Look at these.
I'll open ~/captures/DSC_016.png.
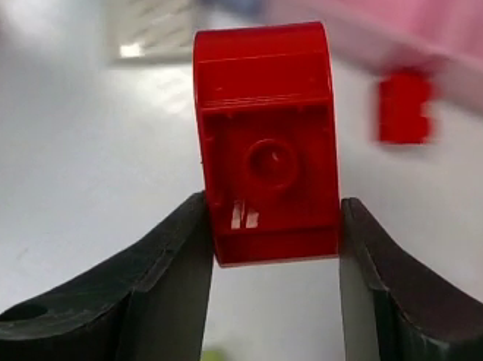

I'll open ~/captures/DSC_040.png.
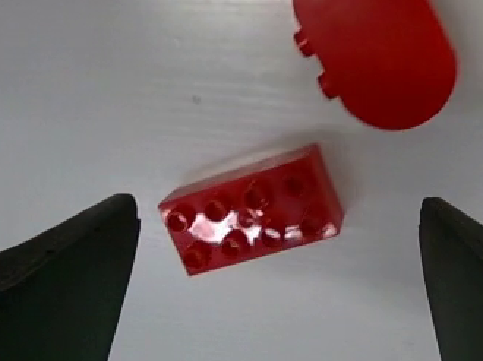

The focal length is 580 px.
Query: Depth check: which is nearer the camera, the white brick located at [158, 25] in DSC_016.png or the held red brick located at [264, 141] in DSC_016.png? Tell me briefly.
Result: The held red brick, I think.
